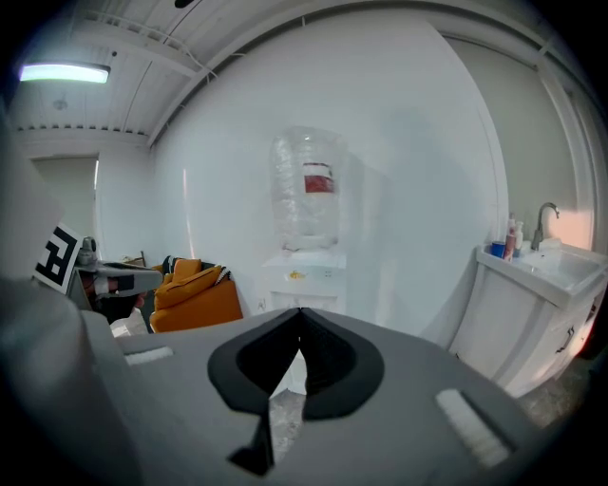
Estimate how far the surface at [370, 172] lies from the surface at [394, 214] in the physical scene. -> 23.0 cm
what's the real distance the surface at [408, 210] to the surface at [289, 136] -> About 61.1 cm, straight-line.
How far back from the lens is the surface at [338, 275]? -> The surface at [338, 275] sits about 43.5 cm away.
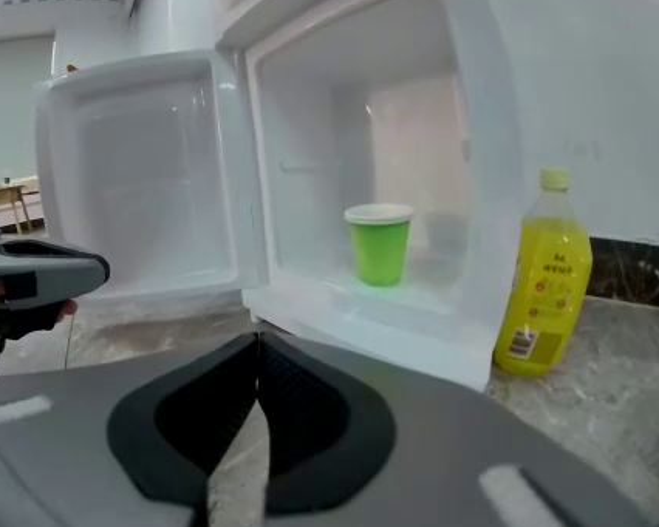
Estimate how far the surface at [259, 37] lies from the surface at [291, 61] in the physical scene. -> 5.2 cm
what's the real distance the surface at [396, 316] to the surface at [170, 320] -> About 31.3 cm, straight-line.
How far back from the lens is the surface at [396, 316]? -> The surface at [396, 316] sits about 24.0 cm away.
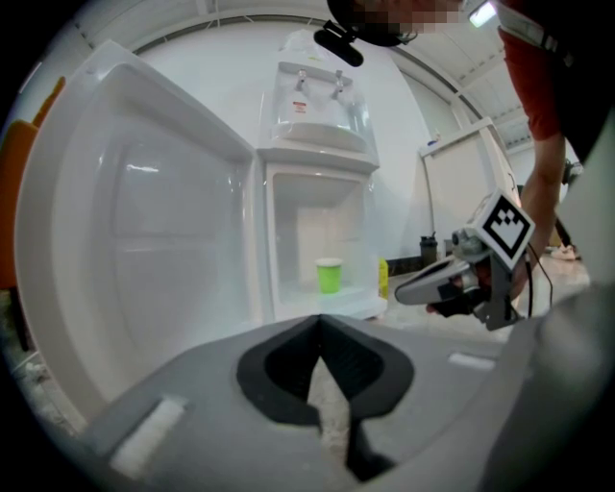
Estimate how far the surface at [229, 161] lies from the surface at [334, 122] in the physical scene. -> 29.9 cm
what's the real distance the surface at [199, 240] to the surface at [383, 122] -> About 116.9 cm, straight-line.
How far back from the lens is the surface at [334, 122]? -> The surface at [334, 122] sits about 32.3 cm away.
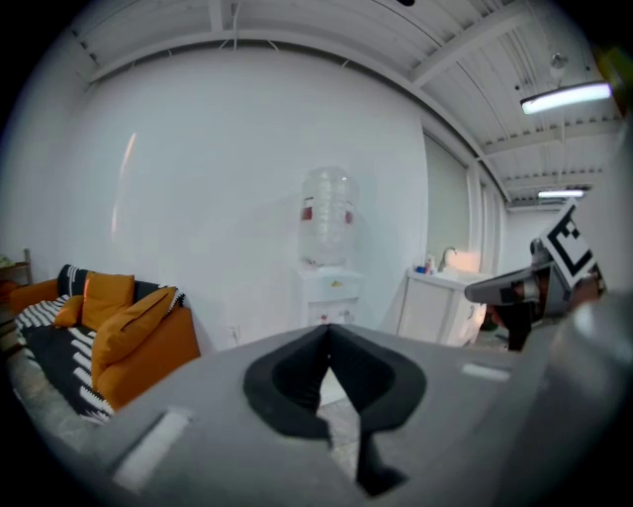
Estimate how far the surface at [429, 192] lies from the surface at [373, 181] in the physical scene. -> 81.7 cm
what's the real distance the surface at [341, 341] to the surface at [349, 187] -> About 73.1 cm, straight-line.
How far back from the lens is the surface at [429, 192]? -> The surface at [429, 192] sits about 131.5 cm away.
